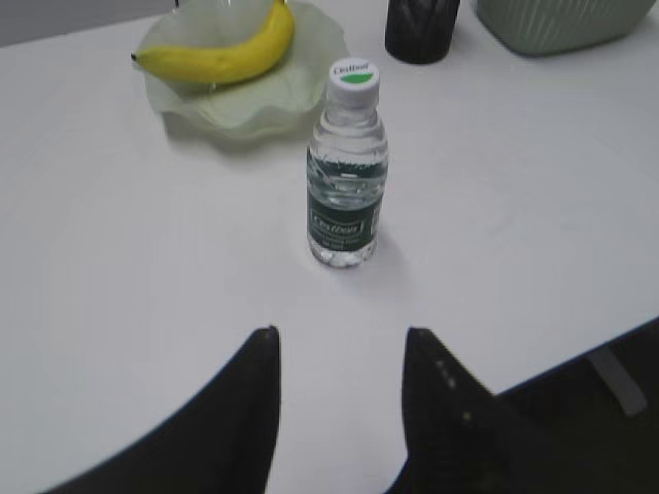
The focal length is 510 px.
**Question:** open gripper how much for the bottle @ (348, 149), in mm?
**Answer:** 55 mm

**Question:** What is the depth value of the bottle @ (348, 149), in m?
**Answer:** 0.328 m

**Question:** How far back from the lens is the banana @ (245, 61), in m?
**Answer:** 0.538 m

